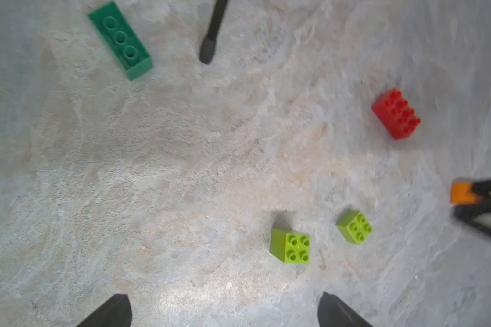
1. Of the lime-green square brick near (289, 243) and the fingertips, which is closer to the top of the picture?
The lime-green square brick near (289, 243).
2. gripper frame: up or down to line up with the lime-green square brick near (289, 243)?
Down.
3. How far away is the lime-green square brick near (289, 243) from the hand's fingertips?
About 0.153 meters.
